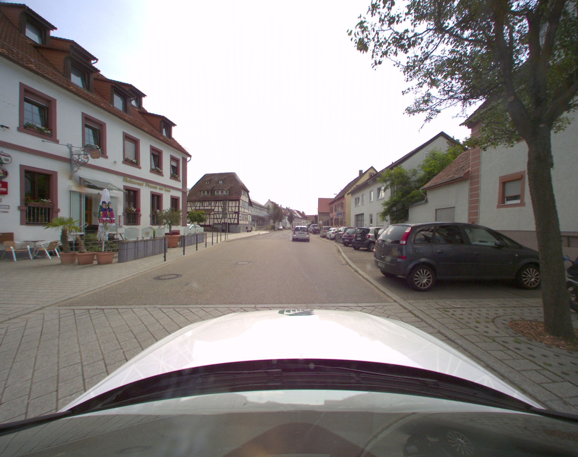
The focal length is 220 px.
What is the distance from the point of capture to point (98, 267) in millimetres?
7582

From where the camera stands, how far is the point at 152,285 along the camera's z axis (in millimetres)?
5638

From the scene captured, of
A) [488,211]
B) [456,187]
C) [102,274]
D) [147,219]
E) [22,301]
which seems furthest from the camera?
[147,219]

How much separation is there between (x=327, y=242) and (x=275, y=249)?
29.3 ft

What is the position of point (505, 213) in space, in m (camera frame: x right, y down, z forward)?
(9.55, -0.62, 9.72)

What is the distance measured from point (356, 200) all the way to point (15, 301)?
33.9m

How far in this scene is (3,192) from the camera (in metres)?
8.39

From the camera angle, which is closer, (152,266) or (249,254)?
(152,266)

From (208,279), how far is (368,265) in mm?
5829

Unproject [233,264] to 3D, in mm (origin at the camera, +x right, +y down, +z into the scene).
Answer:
(-2406, 1479, 8758)

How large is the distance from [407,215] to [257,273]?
16.0m

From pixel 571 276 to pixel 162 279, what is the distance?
8.76 metres

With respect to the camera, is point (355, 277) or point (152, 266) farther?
point (152, 266)

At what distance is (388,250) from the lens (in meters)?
5.53

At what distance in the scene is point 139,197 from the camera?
48.4ft

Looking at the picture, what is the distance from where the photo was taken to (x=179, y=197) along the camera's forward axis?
62.7ft

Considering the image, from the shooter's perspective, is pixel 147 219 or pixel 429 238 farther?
pixel 147 219

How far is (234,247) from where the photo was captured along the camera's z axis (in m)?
15.8

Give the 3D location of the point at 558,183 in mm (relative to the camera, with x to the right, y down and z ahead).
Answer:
(9525, -1538, 7772)

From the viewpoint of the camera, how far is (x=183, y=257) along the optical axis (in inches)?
416

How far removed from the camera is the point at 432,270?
5211mm

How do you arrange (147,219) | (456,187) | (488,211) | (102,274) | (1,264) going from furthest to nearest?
1. (147,219)
2. (456,187)
3. (488,211)
4. (1,264)
5. (102,274)

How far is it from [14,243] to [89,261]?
141 inches
